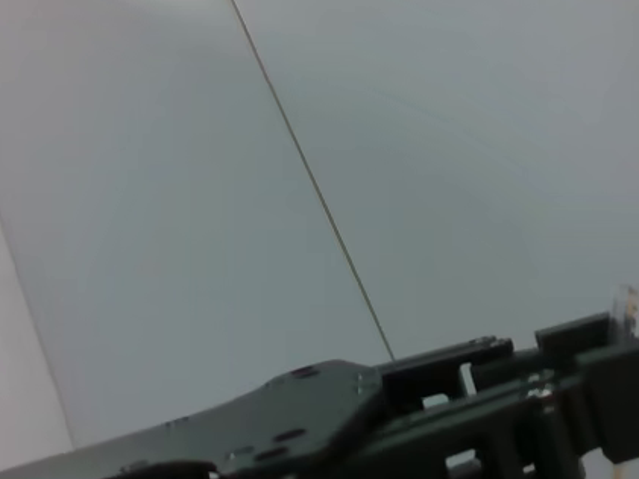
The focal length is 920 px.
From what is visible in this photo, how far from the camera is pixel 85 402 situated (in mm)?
854

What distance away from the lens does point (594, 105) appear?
1.678ft

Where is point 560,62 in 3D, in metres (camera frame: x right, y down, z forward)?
(0.138, -0.101, 0.524)

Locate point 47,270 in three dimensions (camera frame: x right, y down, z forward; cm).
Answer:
(-25.6, 3.0, 88.5)

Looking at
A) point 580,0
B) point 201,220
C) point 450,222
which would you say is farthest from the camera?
point 201,220

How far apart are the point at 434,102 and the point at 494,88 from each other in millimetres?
44

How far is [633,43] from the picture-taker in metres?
0.495

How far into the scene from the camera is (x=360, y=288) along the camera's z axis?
0.630m

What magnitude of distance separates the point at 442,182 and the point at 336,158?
0.091m

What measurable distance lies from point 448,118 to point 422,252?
0.087 metres

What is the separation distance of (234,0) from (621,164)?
33.5 cm

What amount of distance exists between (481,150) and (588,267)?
9.9 centimetres

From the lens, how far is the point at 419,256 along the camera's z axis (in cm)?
59.6

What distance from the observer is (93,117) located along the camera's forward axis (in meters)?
0.826

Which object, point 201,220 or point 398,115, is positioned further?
point 201,220

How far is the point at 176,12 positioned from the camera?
0.746 m

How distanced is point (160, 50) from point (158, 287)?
0.195 metres

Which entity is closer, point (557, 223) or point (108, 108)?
point (557, 223)

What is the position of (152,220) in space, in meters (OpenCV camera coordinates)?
(-0.139, -0.016, 0.778)

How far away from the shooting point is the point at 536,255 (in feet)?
1.768

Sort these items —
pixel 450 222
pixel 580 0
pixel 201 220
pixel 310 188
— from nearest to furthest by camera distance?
1. pixel 580 0
2. pixel 450 222
3. pixel 310 188
4. pixel 201 220

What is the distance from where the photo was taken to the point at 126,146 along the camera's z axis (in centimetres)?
79.6

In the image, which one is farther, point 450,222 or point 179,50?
point 179,50
